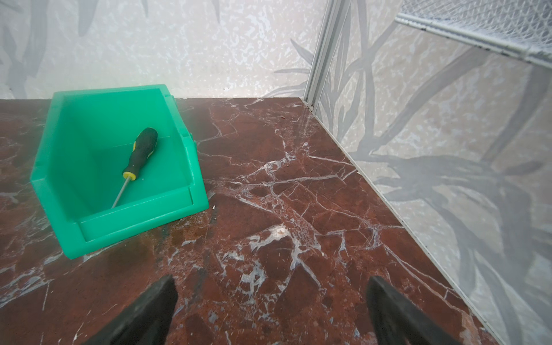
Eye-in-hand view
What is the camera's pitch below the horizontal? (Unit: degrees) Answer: 44
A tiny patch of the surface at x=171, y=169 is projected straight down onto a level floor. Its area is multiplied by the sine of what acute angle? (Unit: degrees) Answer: 88
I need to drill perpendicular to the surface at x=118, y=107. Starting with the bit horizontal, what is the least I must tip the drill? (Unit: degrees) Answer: 0
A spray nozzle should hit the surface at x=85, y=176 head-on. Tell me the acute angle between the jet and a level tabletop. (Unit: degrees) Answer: 3
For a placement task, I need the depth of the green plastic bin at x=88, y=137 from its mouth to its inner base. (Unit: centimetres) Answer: 8
